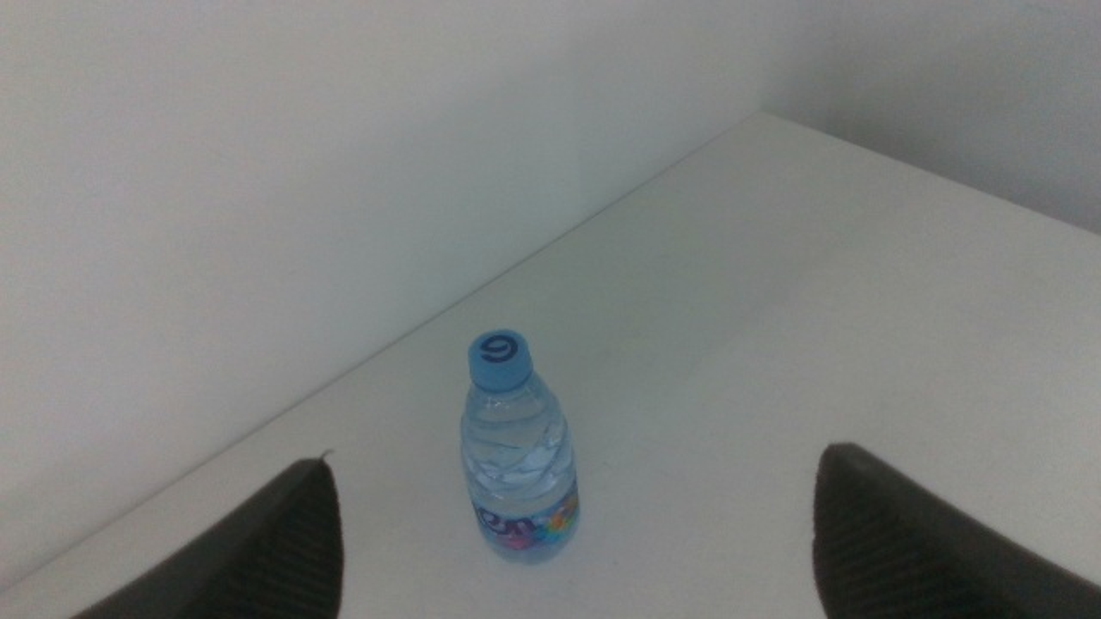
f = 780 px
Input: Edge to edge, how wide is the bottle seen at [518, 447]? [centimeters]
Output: 5.9
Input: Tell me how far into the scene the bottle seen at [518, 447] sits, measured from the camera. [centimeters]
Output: 40.6
